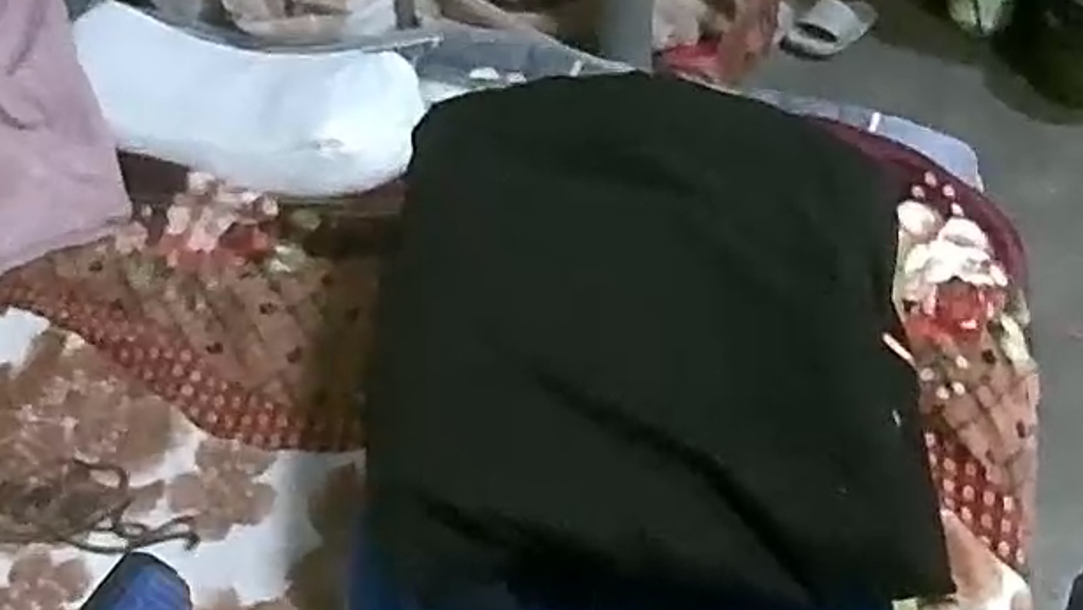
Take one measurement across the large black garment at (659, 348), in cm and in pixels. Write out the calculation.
True size ≈ 26.8 cm
Endpoints: (373, 348), (895, 348)
Size in pixels = 895 - 373 = 522 px
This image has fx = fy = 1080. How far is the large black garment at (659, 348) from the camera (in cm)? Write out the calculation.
Distance from the camera = focal length * true size / size in pixels = 1080 * 26.8 / 522 = 55.4 cm
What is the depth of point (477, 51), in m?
0.98
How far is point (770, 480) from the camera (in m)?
0.49
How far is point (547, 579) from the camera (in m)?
0.49
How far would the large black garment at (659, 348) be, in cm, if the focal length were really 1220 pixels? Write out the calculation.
Distance from the camera = focal length * true size / size in pixels = 1220 * 26.8 / 522 = 62.6 cm
